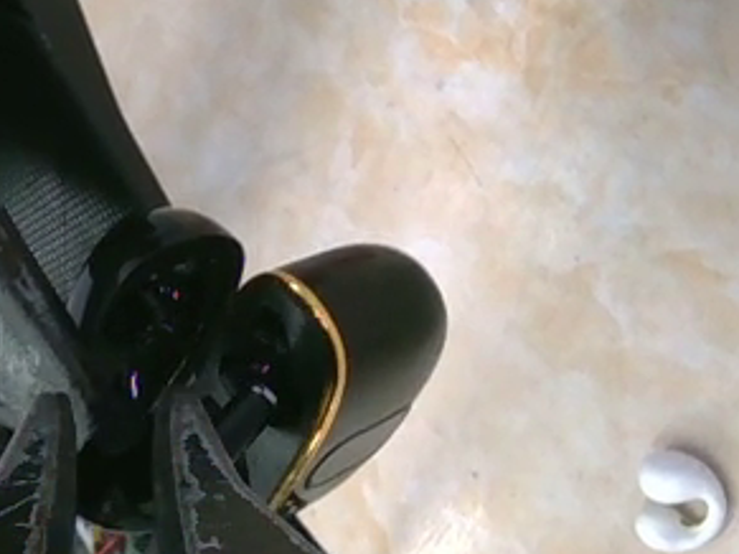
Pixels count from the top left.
Which is closer: the point at column 186, row 550, the point at column 506, row 148? the point at column 186, row 550
Which is closer: the point at column 69, row 359, the point at column 387, row 176? the point at column 69, row 359
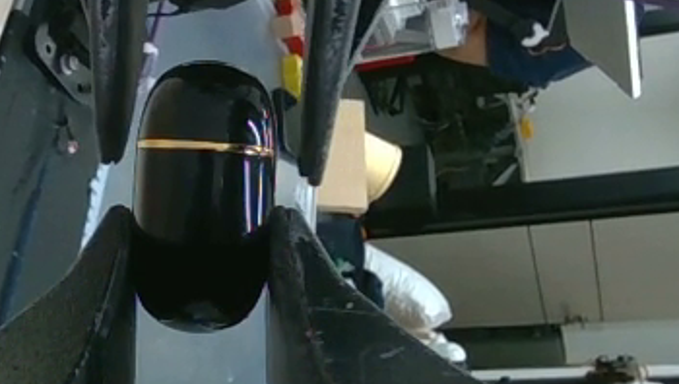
Which is closer: the point at column 160, row 30, the point at column 326, row 346? the point at column 326, row 346
Which is closer: the point at column 0, row 291, the point at column 600, row 214? the point at column 0, row 291
